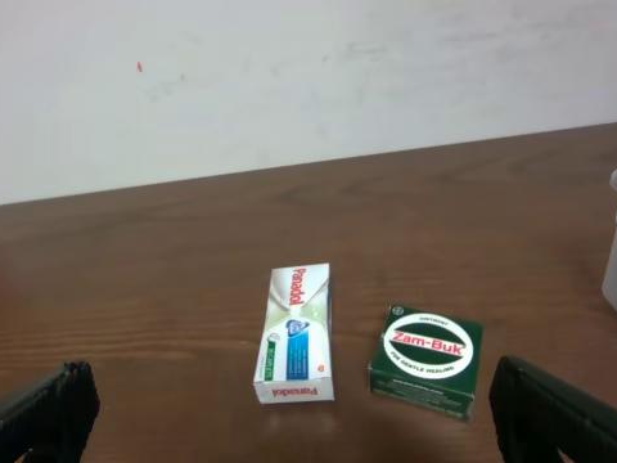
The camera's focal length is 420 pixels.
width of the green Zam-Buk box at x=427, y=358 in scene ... 6 cm.
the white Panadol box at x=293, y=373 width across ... 5 cm.
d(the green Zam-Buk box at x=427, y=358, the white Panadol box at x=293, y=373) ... 9 cm.
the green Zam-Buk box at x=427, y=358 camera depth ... 26 cm.
